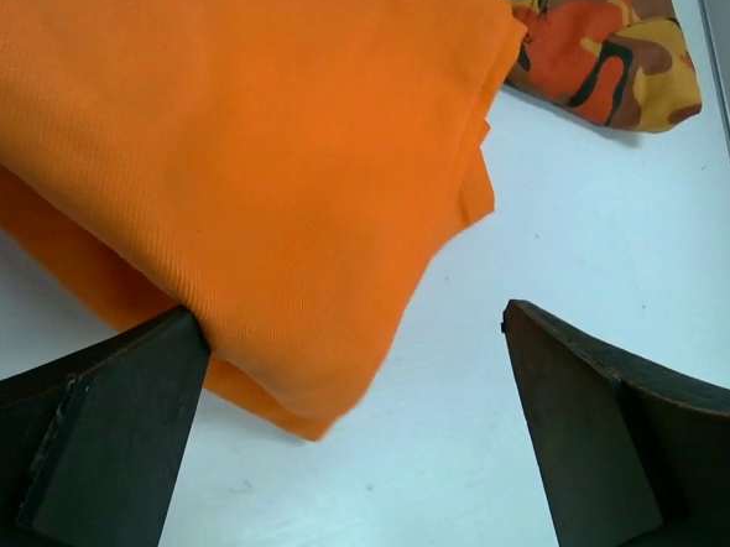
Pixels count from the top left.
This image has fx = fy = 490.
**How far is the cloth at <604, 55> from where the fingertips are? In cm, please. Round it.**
32 cm away.

